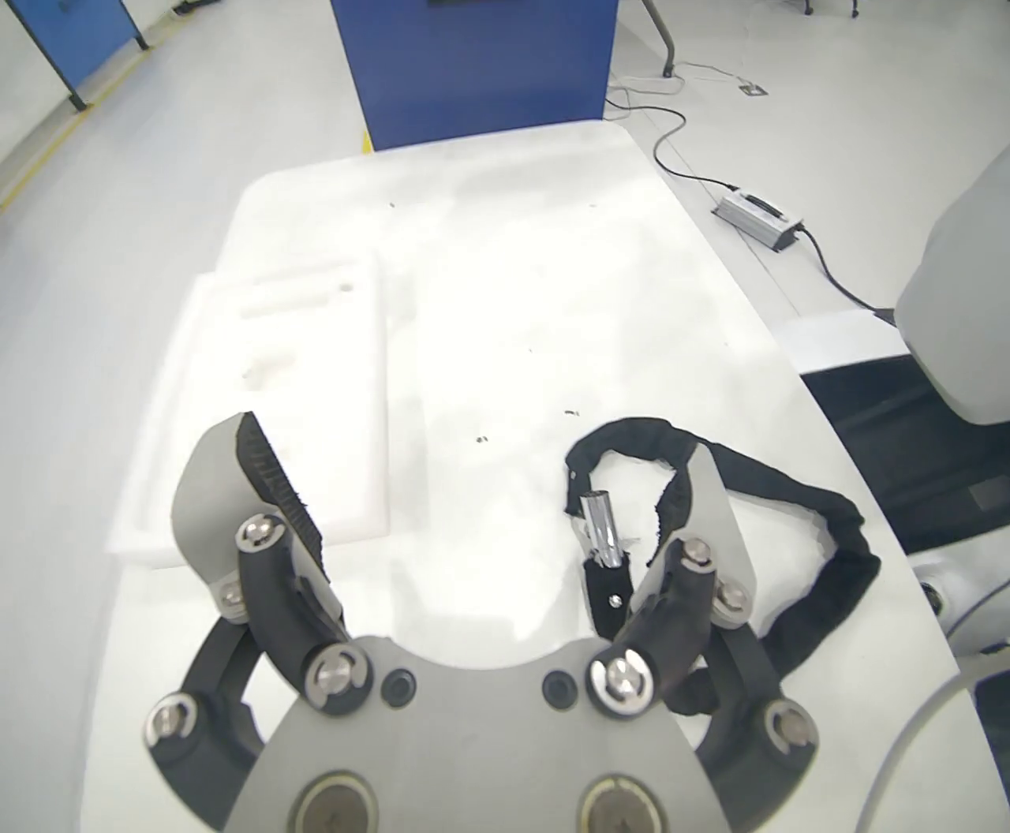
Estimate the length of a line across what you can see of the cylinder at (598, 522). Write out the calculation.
True size ≈ 5.0 cm
Endpoints: (591, 492), (611, 568)
Size in pixels = √((611 - 591)² + (568 - 492)²) = 79 px
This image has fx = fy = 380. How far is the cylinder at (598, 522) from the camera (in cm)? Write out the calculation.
Depth = focal length · true size / size in pixels = 380 · 5.0 / 79 = 24.1 cm
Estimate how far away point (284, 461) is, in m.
0.292
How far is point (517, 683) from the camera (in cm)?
5.9
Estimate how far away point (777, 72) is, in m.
1.954
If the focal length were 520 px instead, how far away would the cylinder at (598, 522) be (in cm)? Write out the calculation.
Depth = focal length · true size / size in pixels = 520 · 5.0 / 79 = 32.9 cm
